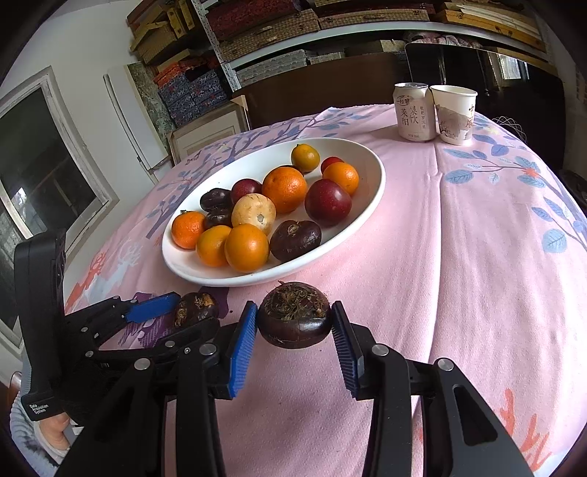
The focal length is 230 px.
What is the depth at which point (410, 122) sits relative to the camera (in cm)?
26.3

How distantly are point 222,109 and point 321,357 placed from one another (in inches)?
52.63

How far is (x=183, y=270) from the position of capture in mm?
182

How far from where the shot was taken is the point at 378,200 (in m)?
0.164

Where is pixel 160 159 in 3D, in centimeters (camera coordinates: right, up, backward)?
(-94.3, 63.2, -128.5)

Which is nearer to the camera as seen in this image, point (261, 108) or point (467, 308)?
point (467, 308)

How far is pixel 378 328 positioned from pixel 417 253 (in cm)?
6.8

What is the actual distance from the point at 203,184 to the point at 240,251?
19.7cm

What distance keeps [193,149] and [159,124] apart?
15.37 inches

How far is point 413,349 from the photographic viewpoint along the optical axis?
113 millimetres

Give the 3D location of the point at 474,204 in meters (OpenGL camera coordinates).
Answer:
(0.171, 0.044, -0.162)

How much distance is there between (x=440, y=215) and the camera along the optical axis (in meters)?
0.172

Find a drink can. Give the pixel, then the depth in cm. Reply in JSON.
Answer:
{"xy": [412, 111], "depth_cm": 24.8}

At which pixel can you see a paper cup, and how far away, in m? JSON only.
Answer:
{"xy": [455, 113], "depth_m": 0.207}

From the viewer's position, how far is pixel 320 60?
0.828 meters

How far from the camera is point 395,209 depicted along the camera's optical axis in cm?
19.8

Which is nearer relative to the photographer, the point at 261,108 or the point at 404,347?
the point at 404,347

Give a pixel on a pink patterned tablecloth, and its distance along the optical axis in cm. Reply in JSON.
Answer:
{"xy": [458, 257], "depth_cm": 13.9}

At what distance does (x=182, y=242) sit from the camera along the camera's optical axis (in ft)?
0.727
